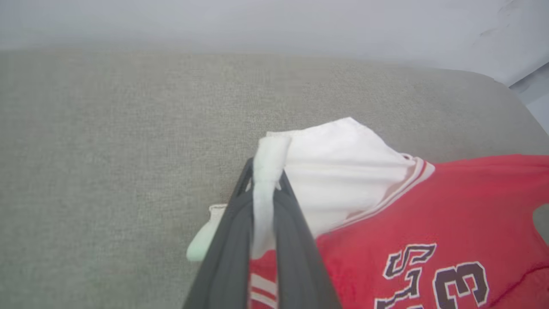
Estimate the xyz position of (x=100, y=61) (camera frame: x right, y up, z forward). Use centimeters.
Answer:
(-22.9, 11.3, 27.0)

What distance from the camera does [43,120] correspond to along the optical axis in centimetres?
21.3

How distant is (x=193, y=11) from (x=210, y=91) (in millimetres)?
247

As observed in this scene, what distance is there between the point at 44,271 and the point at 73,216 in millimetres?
45

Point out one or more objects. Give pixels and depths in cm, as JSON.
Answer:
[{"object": "pale wall", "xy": [257, 21], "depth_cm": 44.2}]

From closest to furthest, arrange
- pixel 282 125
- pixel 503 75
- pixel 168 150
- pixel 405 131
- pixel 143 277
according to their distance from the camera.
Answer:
pixel 143 277 → pixel 168 150 → pixel 282 125 → pixel 405 131 → pixel 503 75

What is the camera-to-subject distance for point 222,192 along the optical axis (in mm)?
212

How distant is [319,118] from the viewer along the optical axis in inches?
11.26

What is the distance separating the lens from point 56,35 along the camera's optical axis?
0.406m

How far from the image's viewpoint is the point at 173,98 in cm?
25.8

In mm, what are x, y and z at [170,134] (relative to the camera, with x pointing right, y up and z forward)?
(-114, 14, 232)

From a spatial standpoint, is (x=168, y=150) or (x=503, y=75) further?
(x=503, y=75)

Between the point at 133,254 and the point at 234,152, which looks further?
the point at 234,152

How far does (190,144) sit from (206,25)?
32.8cm

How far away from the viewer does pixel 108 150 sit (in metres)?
0.210

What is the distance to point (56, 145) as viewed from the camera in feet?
0.668

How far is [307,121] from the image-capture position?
27.8cm

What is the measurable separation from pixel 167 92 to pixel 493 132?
1.782ft
